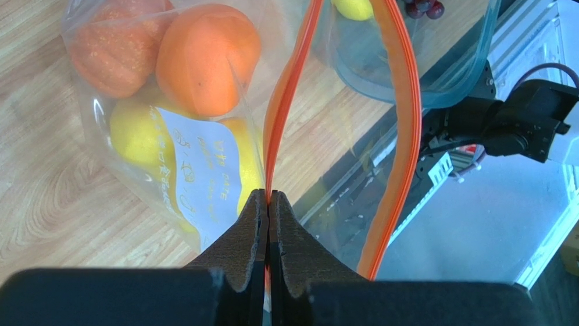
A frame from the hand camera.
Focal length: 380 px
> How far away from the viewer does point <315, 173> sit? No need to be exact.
44 cm
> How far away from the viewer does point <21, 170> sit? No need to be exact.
28 cm
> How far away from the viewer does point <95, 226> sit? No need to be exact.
32 cm
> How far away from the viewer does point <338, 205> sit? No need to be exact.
47 cm
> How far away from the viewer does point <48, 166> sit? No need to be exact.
29 cm
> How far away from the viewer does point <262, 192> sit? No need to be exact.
14 cm
